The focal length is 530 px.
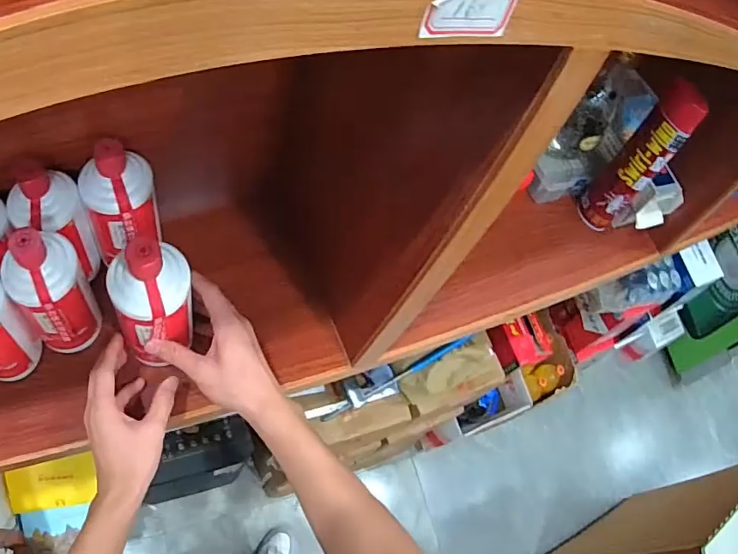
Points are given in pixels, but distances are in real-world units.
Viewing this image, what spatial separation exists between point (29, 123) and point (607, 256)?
2.698 ft

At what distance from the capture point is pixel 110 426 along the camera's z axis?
416mm

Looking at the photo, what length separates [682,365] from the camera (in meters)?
2.139

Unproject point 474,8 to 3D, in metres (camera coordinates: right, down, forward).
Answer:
(0.046, -0.097, 0.176)

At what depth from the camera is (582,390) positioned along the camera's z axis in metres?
1.896

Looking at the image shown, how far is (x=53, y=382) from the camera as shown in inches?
19.41

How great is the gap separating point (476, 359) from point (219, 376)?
63.5 cm

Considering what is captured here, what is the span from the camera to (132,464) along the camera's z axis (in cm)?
41.4

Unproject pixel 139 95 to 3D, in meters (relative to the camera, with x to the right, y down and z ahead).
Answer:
(-0.220, -0.190, 0.482)

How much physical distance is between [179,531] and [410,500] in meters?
0.745

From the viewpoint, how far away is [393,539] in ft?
1.382

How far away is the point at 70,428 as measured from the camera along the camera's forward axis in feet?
1.613

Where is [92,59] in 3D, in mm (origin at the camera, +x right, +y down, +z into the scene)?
(-69, -61, 121)

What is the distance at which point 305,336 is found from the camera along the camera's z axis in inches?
23.73

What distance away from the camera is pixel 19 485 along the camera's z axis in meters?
0.980
